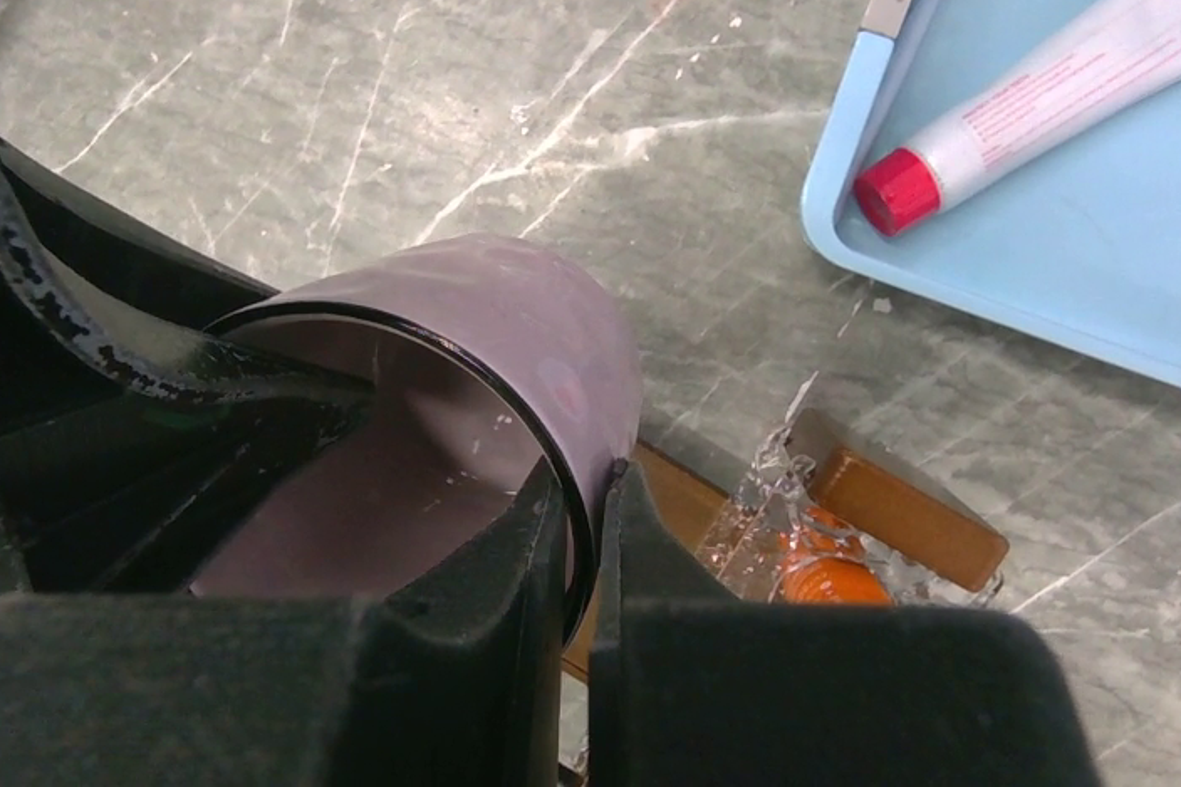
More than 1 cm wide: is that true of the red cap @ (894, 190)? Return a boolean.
True
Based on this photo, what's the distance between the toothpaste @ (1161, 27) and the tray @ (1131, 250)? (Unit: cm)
Approximately 7.9 cm.
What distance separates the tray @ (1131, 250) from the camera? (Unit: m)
It's about 0.281 m away.
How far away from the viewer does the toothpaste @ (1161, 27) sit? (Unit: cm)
Close to 25.8 cm.
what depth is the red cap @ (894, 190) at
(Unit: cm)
I'd estimate 26.2 cm.
